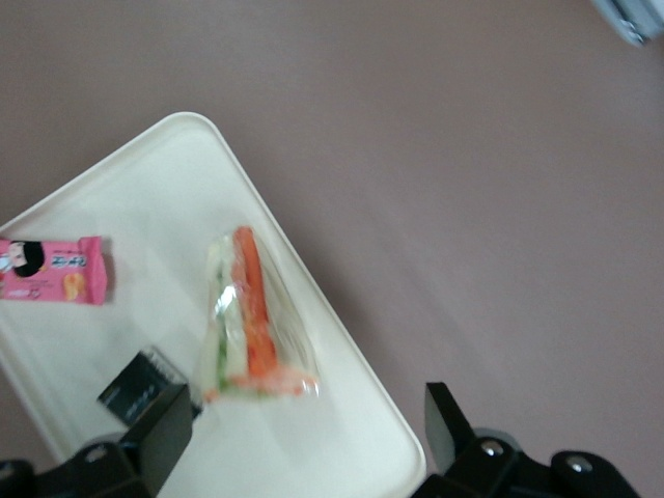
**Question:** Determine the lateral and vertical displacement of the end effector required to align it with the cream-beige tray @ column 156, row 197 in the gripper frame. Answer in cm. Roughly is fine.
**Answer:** left: 15 cm and up: 7 cm

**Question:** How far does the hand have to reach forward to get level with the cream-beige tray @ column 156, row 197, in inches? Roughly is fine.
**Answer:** 8 in

